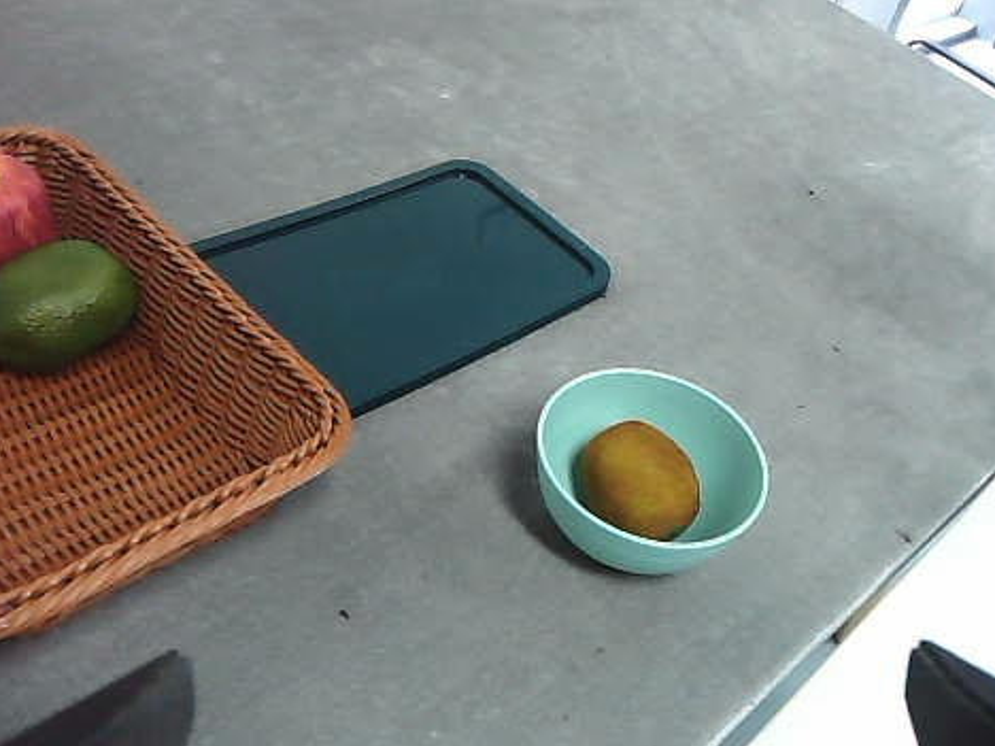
Quick one: depth of the wicker basket at (115, 483), in millimeters?
The wicker basket at (115, 483) is at a depth of 455 mm.
gripper to the wicker basket at (115, 483): go left or go right?
Aligning the TCP with the wicker basket at (115, 483) requires a shift to the left.
